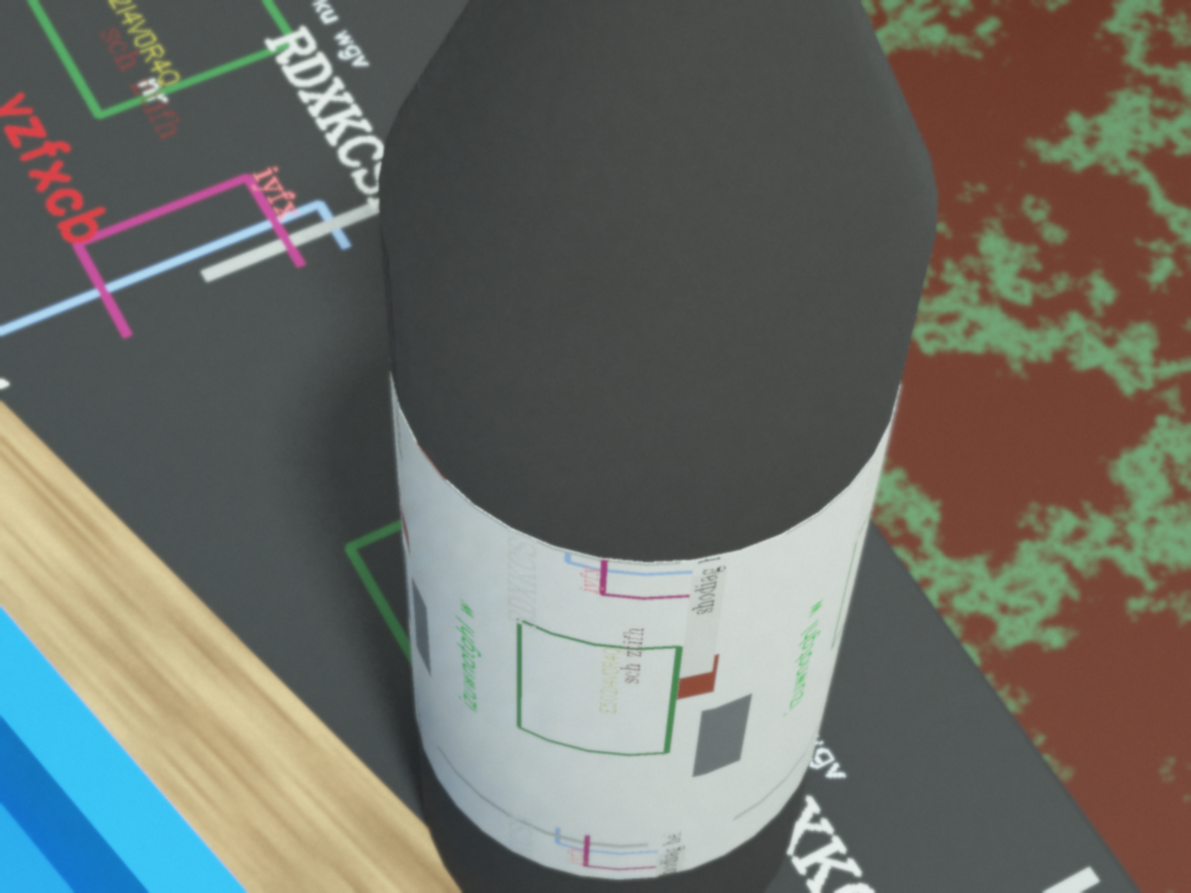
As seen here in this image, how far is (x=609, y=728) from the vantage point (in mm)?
371

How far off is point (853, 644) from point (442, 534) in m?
0.17

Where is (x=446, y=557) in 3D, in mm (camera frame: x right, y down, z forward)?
(-22, 17, 353)

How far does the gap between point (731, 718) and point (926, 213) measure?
10.0cm

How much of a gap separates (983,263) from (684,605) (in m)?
1.32

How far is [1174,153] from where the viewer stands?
1682 mm

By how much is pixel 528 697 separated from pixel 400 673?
0.12 metres

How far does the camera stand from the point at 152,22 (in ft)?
1.92

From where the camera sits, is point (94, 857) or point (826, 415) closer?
point (826, 415)

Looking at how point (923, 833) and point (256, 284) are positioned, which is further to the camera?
point (256, 284)

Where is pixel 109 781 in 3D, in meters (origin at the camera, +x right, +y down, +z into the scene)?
(-0.080, 0.055, 0.389)

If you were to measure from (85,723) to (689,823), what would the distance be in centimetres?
10.4

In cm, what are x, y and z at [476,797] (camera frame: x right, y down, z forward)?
(-2.1, 6.2, 41.5)

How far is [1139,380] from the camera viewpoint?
1.57 m

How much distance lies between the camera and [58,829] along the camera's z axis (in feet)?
1.38

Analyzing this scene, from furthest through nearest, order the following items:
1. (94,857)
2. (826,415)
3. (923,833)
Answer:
(923,833)
(94,857)
(826,415)

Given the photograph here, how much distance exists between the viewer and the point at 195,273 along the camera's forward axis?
0.54 meters

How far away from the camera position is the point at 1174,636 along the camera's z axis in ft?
4.80

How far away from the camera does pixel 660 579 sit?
0.33 meters

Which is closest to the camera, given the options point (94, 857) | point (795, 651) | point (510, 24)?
point (510, 24)

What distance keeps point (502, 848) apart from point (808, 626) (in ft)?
0.29

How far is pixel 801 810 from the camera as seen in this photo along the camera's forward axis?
472 mm
